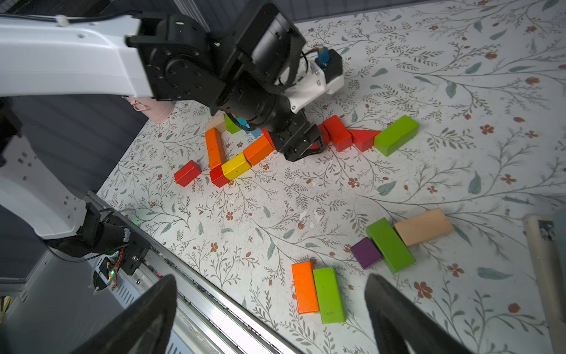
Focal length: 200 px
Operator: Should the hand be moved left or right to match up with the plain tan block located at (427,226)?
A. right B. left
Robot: A
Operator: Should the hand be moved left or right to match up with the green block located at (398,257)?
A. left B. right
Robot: B
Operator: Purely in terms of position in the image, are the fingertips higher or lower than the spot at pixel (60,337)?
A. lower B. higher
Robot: B
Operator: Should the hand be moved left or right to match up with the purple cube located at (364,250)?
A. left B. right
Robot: B
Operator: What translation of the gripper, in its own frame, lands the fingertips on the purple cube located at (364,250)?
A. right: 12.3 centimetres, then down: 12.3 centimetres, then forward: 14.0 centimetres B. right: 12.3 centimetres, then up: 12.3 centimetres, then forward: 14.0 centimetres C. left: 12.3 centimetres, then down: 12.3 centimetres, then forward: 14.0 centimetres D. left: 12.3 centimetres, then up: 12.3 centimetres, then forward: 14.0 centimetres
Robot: A
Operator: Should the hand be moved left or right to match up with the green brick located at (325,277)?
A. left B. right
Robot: B
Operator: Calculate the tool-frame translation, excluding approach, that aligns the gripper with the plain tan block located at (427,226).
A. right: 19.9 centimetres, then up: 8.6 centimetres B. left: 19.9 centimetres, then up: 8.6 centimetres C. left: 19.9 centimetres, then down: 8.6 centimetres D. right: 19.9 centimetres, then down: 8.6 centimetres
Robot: D
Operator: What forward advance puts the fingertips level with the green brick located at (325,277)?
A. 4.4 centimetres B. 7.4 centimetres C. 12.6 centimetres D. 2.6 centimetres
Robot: C
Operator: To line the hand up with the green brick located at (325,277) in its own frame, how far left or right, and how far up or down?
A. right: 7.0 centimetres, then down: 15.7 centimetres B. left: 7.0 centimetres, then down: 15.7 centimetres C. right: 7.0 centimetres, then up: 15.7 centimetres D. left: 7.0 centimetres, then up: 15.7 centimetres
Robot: A
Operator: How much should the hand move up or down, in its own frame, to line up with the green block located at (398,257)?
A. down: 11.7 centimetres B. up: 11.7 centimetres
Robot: A
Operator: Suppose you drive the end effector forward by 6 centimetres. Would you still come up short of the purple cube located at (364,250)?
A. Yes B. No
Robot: A
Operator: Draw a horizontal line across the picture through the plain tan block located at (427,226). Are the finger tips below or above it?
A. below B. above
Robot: A
